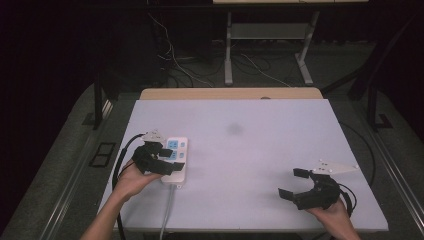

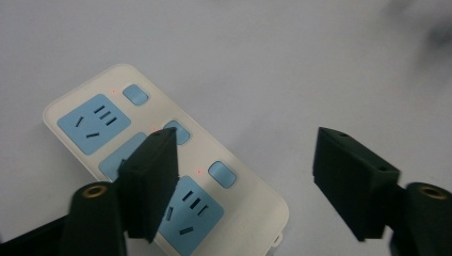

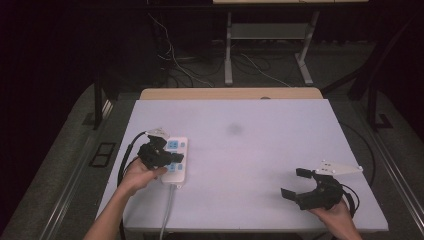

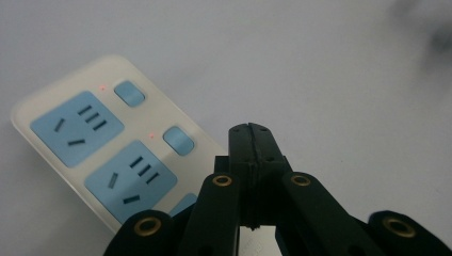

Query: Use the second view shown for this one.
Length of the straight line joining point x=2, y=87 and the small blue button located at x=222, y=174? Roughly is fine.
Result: 19 cm
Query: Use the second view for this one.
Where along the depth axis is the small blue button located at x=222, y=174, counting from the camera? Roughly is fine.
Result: 15 cm
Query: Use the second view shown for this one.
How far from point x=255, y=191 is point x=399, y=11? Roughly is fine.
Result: 35 cm
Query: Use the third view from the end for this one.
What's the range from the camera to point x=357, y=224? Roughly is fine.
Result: 7 cm
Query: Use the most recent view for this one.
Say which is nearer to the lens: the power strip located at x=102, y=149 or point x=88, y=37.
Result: the power strip located at x=102, y=149
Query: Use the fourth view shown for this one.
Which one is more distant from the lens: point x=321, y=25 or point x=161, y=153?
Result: point x=321, y=25
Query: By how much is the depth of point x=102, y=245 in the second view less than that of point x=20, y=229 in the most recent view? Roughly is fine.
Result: 7 cm
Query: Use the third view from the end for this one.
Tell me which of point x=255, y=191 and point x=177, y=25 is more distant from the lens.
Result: point x=177, y=25
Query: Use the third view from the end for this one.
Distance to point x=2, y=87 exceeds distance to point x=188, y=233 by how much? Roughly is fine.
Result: 5 cm
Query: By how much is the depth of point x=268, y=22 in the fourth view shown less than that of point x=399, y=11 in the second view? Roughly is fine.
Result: 8 cm
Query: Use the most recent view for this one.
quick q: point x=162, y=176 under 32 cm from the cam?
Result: yes
